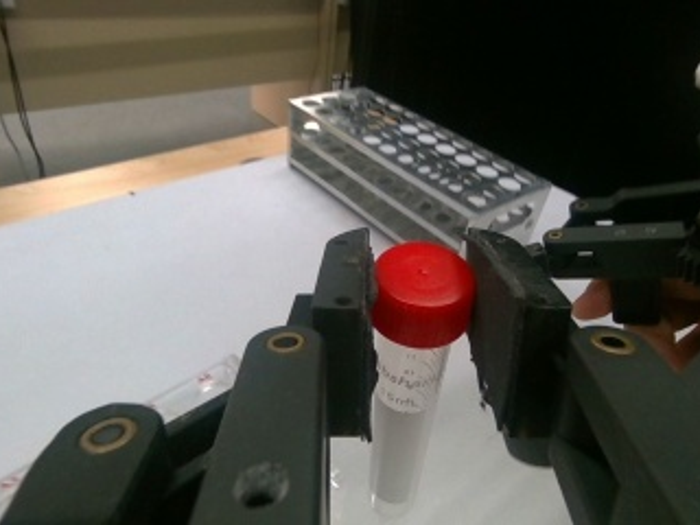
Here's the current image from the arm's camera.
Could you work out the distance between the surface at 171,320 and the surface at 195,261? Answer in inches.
2.5 inches.
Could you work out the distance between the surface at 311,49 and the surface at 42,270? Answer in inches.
62.8 inches.
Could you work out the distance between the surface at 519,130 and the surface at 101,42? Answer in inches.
45.9 inches.
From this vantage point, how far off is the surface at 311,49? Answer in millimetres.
1740 millimetres.
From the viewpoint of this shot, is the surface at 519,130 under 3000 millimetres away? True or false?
True.
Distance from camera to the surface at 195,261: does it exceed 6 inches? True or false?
True.
